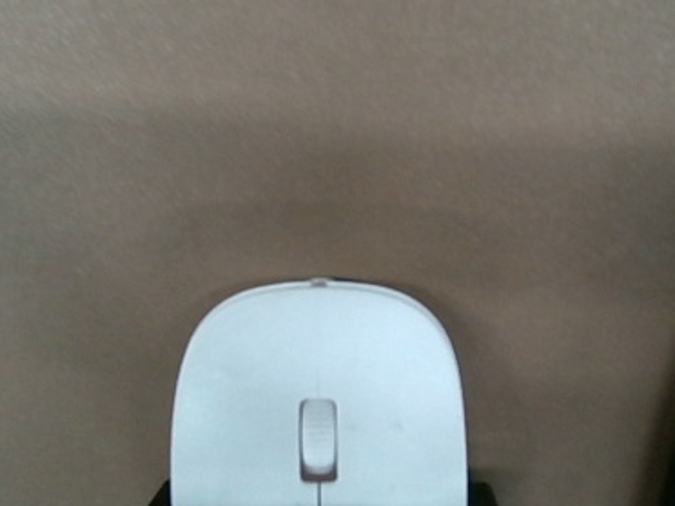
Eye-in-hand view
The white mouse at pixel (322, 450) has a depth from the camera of 13 cm.
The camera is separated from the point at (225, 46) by 13 cm.
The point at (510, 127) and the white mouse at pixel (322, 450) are 7 cm apart.
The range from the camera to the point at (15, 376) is 15 cm.
